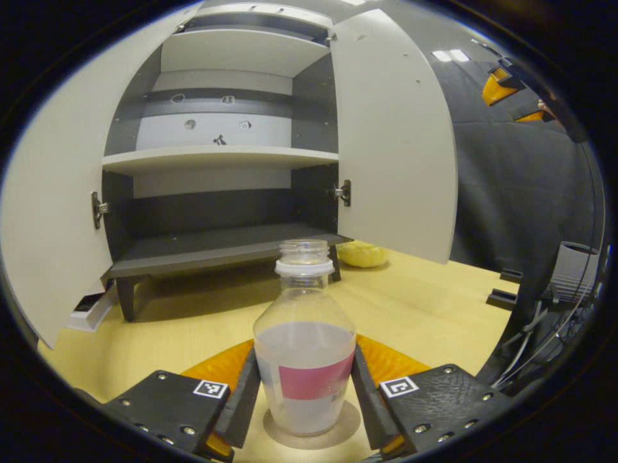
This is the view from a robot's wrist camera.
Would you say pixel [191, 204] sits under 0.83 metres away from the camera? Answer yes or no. yes
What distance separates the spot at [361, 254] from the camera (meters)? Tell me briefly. 0.545 metres.
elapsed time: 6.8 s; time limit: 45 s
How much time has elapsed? 6.8 seconds
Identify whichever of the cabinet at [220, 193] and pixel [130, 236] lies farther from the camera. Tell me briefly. The cabinet at [220, 193].
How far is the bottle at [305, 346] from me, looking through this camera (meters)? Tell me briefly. 0.091 metres, roughly.
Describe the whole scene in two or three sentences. A wide-angle view shows a clear bottle without a cap between the dark fingers of a gripper. Behind it, a small grey and white cabinet stands on a light wooden surface with both doors open, and something yellow lies near its right leg. Dark fabric hangs in the background on the right, with cables and a grey object below it.
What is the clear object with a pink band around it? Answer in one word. Bottle
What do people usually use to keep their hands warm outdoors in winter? Gloves or mittens
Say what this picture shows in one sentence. A gripper is around a clear plastic bottle with a pink label, in front of an open cabinet on a light wooden surface.
